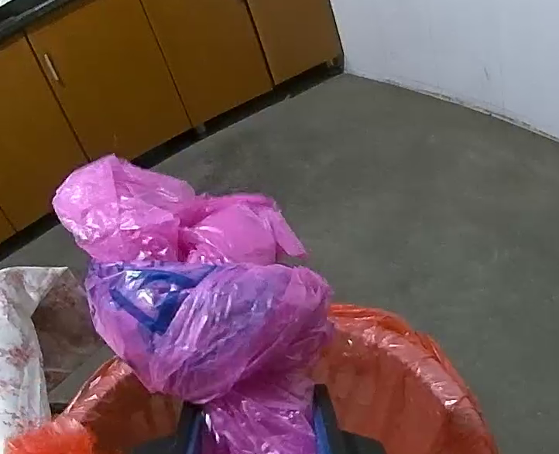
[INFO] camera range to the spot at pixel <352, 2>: 176.5 cm
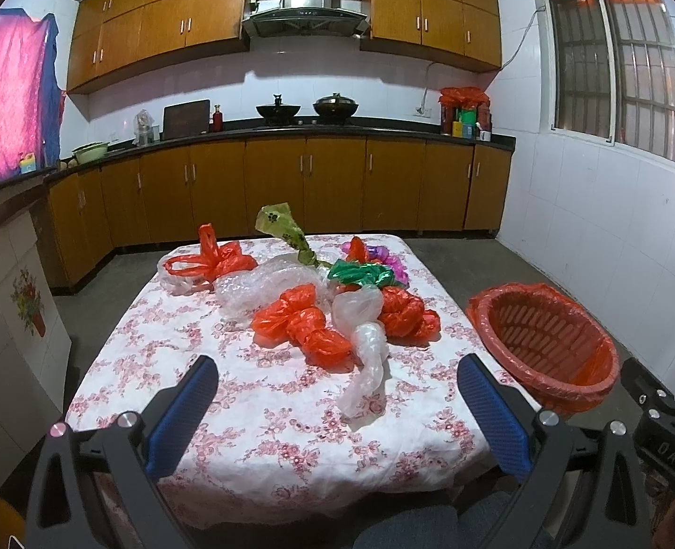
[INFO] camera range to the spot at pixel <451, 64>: 186.0 cm
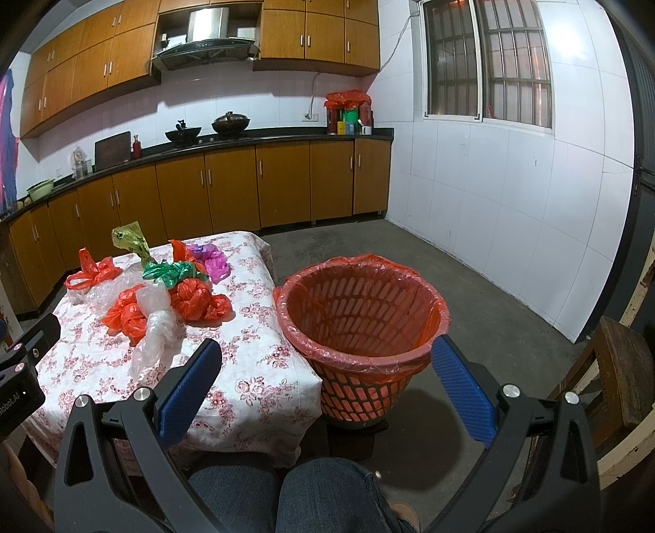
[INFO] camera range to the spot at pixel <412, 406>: 70.2 cm
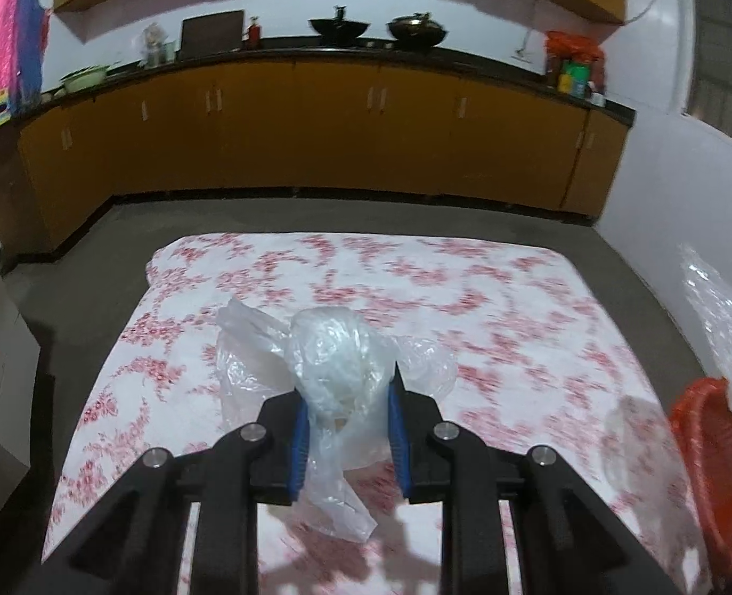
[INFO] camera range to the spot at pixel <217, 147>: 135.2 cm
